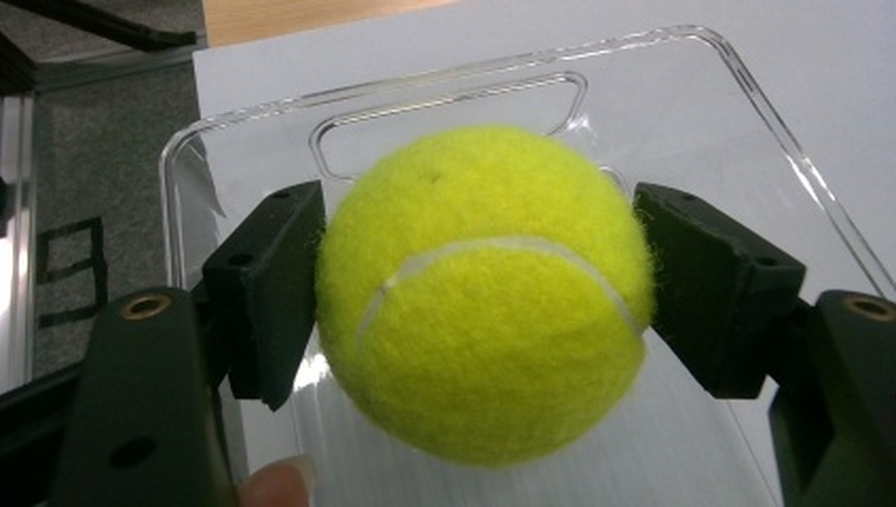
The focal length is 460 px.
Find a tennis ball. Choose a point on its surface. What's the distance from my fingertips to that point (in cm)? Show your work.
Where the fingertips would meet: at (467, 233), depth: about 10.8 cm
Tennis ball: at (487, 273), depth: about 7.6 cm
Forward = object depth - fingertip depth = 7.6 - 10.8 = -3.2 cm
Right of the fingertips: about 0.2 cm
Down from the fingertips: about 0.8 cm
Total distance = sqrt(forward^2 + right^2 + down^2) = sqrt((-3.2)^2 + 0.2^2 + 0.8^2) = 3.3 cm
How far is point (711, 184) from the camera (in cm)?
19.8
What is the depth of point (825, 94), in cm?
21.9
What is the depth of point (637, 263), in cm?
8.9
